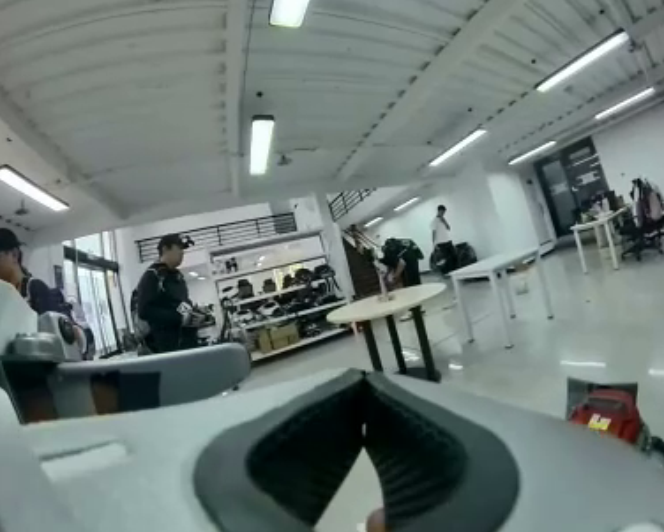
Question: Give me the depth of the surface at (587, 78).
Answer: Roughly 7.6 ft.

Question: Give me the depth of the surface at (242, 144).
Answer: Roughly 9.7 ft.

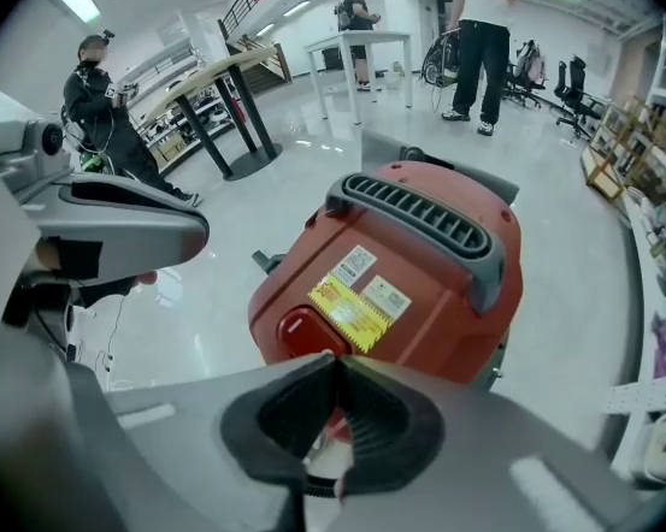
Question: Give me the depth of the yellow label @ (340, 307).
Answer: Roughly 0.4 ft.

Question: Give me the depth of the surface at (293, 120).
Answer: Roughly 6.0 ft.

